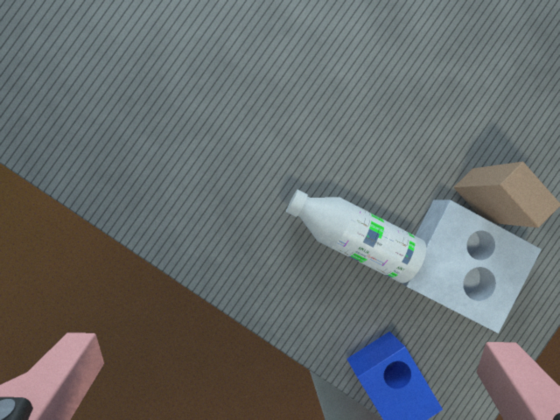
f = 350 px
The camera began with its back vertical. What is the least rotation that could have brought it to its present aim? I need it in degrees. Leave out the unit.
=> 86
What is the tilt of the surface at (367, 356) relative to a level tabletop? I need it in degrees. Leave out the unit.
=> 90
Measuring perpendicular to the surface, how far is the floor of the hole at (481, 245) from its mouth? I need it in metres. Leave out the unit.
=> 0.030
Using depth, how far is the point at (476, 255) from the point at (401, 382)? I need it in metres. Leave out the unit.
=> 0.183
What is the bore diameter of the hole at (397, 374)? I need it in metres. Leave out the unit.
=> 0.033
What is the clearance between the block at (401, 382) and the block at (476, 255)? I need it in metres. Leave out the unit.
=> 0.063
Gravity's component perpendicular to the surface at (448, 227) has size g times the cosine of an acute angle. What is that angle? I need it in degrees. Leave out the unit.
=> 0
